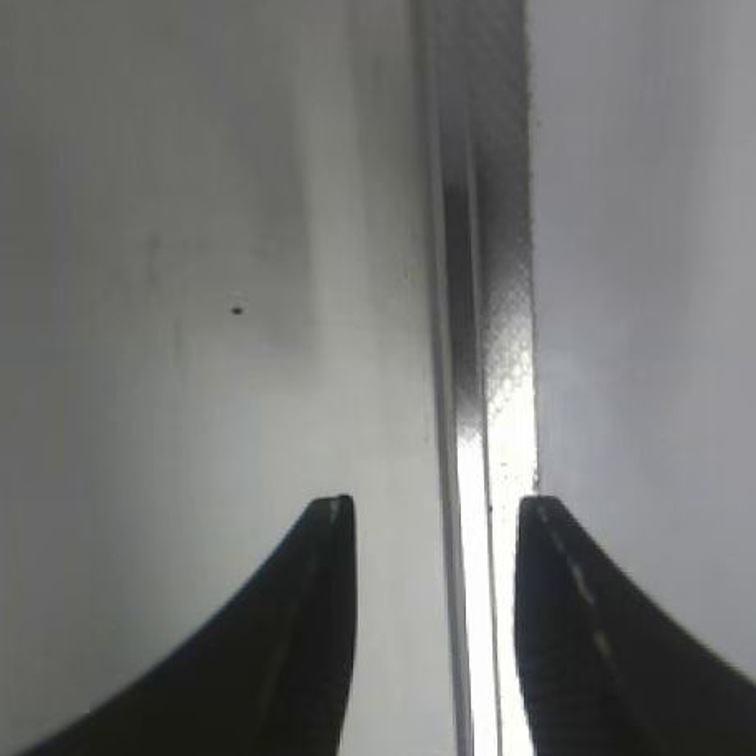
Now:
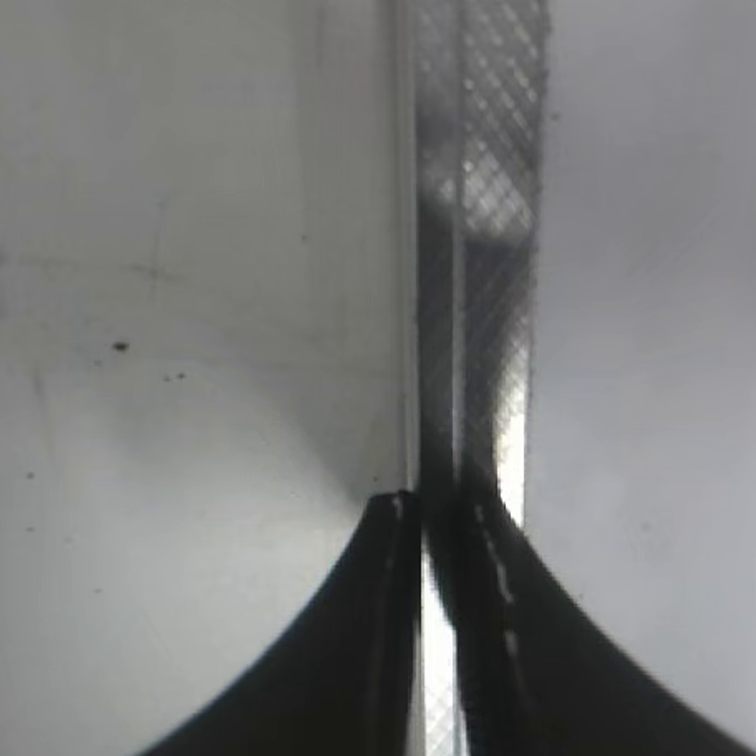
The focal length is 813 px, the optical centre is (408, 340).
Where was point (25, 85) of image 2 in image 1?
[184, 130]
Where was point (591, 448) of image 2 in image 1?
[594, 393]
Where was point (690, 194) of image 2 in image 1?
[655, 192]
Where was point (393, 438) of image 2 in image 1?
[440, 387]
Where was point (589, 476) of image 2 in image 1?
[594, 416]
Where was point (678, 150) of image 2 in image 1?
[644, 159]
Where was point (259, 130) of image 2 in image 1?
[340, 155]
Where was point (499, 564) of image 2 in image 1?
on the gripper
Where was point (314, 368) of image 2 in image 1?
[380, 331]
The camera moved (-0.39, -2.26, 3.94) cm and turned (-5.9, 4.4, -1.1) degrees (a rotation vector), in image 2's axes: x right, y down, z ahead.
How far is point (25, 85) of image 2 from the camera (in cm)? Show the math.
Same point in image 1: (184, 130)
Lens distortion: small
Corrected for the turn = (184, 130) rotated by (5.9, -4.4, 1.1) degrees = (112, 26)
Disparity in x = 112 - 25 = 87 px
Pixels from centre = 112 - 408 = -296 px
Depth = (focal length * move right - pixels from centre * move ahead) / disparity = (813 * (-0.39) - (-296) * 3.94) / 87 = (-317.07 - (-1166.24)) / 87 = 849.17 / 87 = 9.8 cm
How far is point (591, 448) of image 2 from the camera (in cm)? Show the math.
Same point in image 1: (594, 393)
Lens distortion: small
Corrected for the turn = (594, 393) rotated by (5.9, -4.4, 1.1) degrees = (529, 312)
Disparity in y = 312 - 448 = -136 px
Pixels from centre = 312 - 340 = -28 px
Depth = (focal length * move down - pixels from centre * move ahead) / disparity = (813 * (-2.26) - (-28) * 3.94) / (-136) = (-1837.38 - (-110.32)) / (-136) = -1727.06 / (-136) = 12.7 cm
